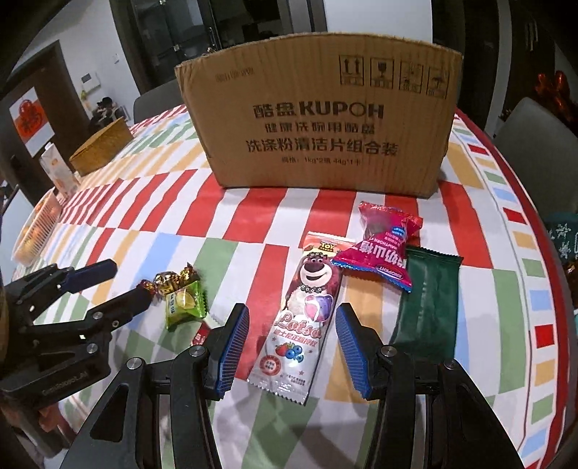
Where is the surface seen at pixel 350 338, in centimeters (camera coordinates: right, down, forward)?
(2.7, 4.1, 9.3)

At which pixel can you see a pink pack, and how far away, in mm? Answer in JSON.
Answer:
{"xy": [383, 249], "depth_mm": 138}

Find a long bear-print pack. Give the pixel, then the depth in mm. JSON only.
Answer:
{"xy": [303, 310], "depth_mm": 142}

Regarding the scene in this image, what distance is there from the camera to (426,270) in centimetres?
14.4

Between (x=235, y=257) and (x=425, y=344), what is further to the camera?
(x=235, y=257)

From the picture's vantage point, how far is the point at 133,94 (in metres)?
1.218

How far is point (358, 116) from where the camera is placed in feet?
0.470

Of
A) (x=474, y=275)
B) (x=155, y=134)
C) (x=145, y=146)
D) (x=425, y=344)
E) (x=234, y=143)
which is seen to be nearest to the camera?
(x=425, y=344)

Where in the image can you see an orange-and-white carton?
(54, 166)

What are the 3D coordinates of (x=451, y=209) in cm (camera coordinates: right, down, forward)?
(16.5, -4.1, 18.5)

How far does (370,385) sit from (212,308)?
13.4 cm

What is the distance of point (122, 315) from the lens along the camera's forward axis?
10.6 centimetres

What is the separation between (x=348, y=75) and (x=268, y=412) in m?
0.232

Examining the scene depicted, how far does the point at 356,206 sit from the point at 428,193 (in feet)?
0.257

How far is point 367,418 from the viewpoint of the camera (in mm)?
103

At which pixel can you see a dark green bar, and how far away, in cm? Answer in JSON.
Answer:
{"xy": [426, 299], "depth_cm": 13.2}

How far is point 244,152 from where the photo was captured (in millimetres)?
196

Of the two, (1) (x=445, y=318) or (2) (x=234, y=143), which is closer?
(1) (x=445, y=318)

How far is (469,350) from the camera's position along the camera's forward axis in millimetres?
112

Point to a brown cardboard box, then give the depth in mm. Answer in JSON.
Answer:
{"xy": [318, 123], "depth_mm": 157}

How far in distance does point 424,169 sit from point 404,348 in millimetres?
151

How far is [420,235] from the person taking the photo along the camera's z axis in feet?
0.571

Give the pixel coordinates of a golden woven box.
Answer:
[101, 144]
